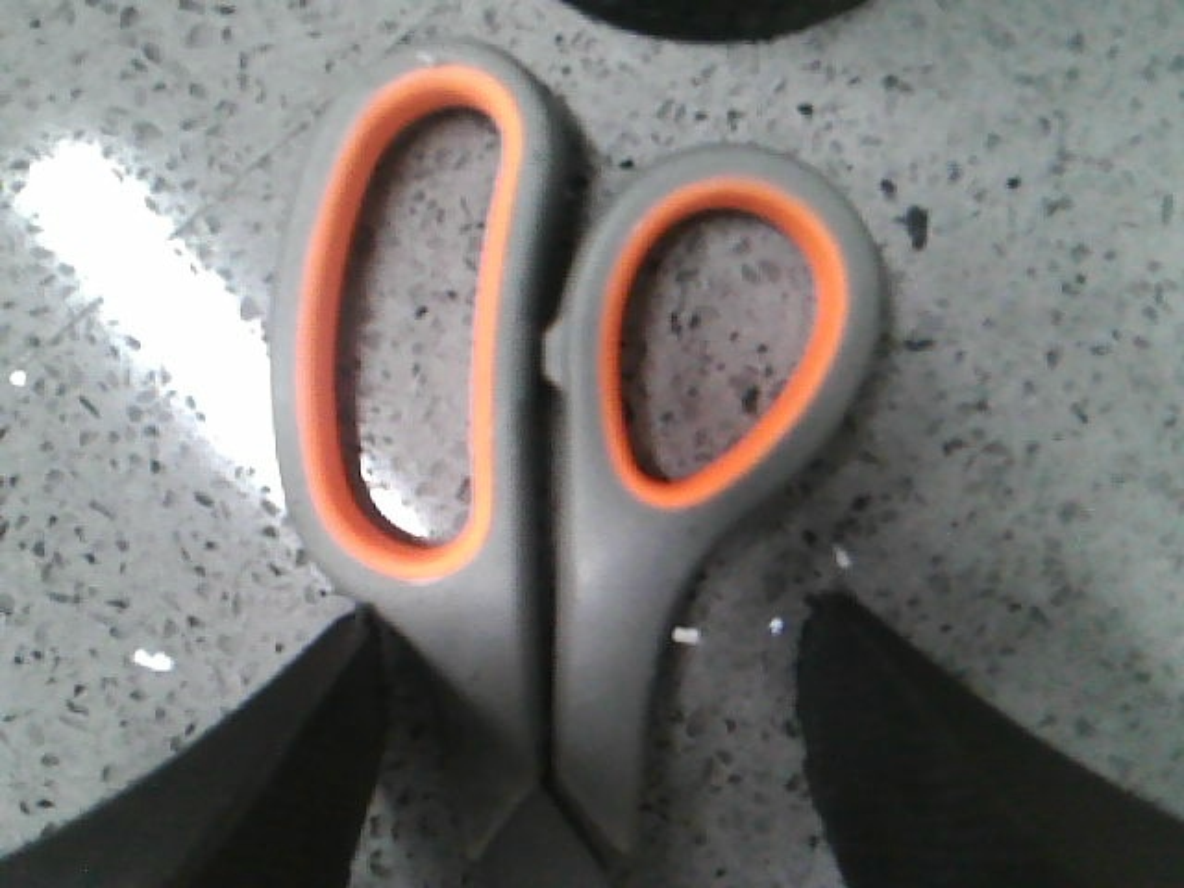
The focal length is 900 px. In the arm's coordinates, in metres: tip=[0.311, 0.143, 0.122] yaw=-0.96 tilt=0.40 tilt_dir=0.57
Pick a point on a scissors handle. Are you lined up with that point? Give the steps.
Scissors handle: at (457, 596)
Spot straight below the gripper: (604, 671)
Offset right in the image ≈ -0.018 m
Offset up in the image ≈ 0.010 m
Image right, in the arm's axes = (cos(yaw), sin(yaw)) = (cos(-0.96), sin(-0.96)) = (0.574, -0.819)
Image up, in the arm's axes = (-sin(yaw), cos(yaw)) = (0.819, 0.574)
Move = offset right × image right + offset up × image up = -0.018 × (0.574, -0.819) + 0.010 × (0.819, 0.574) = (-0.002, 0.020) m
Goal = tip + move = (0.311, 0.143) + (-0.002, 0.020) = (0.309, 0.163) m
Length of the move = √((-0.002)² + 0.020²) = 0.02010 m
Lined up (within 0.02 m)? 0.02010 ≥ 0.02, so no
